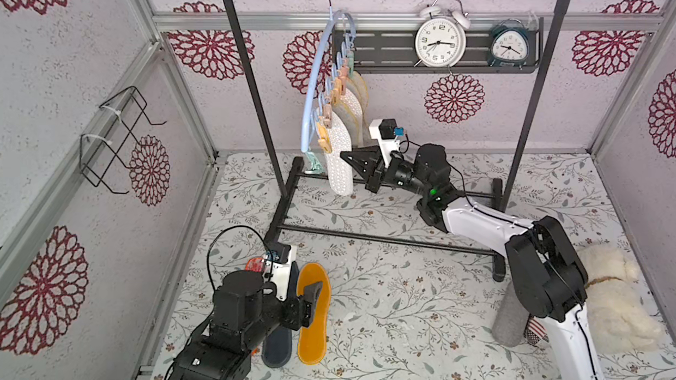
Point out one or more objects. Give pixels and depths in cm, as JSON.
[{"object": "white twin-bell alarm clock", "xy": [440, 38], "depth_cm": 89.3}, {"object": "small green alarm clock", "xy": [510, 47], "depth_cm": 91.5}]
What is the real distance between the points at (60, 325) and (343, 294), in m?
0.527
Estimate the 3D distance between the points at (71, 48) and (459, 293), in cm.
91.1
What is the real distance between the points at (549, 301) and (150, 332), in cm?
87.4
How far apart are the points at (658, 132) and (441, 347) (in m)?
0.749
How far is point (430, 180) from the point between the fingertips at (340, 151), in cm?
20.4
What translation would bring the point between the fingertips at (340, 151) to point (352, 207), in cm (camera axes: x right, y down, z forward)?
0.4, 12.9, 26.3
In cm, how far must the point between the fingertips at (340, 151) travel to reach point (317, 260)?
31.4
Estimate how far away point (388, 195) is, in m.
1.137
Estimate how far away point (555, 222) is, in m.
0.612
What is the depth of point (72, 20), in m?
0.722
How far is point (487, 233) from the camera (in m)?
0.667
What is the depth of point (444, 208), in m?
0.754
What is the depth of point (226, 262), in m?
1.004
